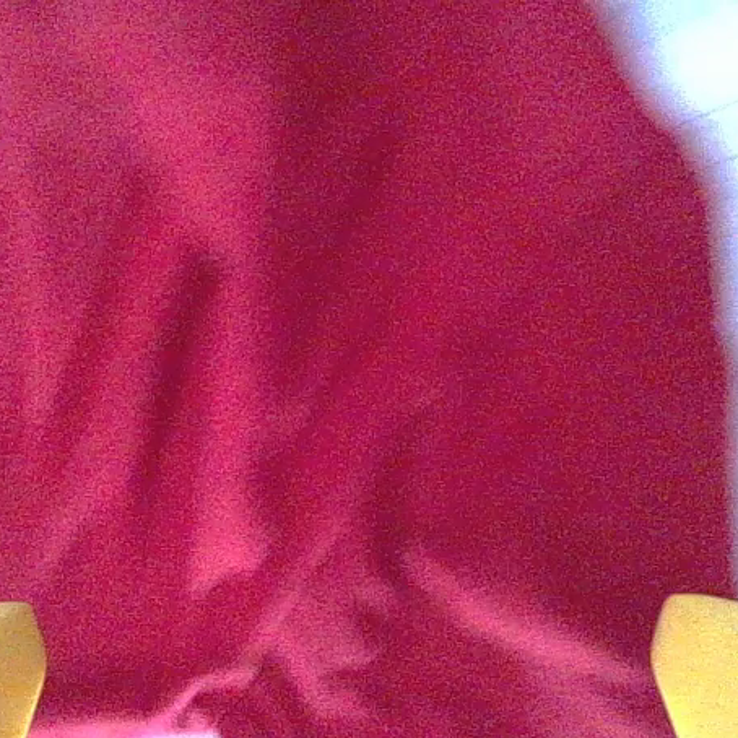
[request] How far in the gripper's pointing direction does the cloth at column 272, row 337 lie beyond the fingertips (cm)? Round it. Just the number.
[reply] 11
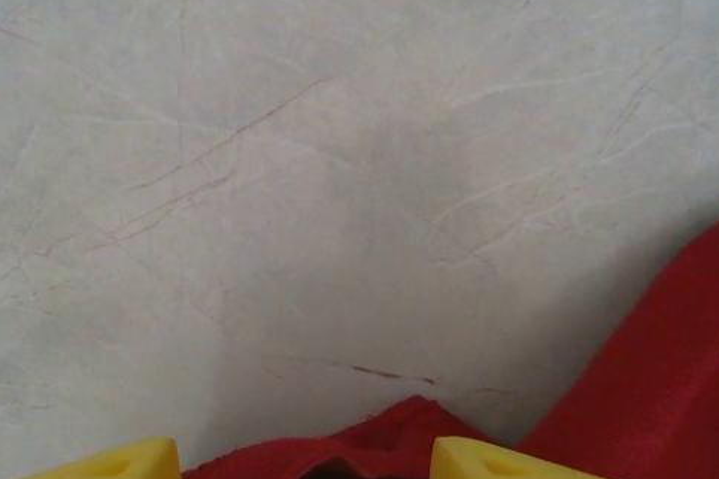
[request] How far in the gripper's pointing direction does the red cloth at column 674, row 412 lie beyond the fingertips (cm)? Round it. Just the number.
[reply] 1
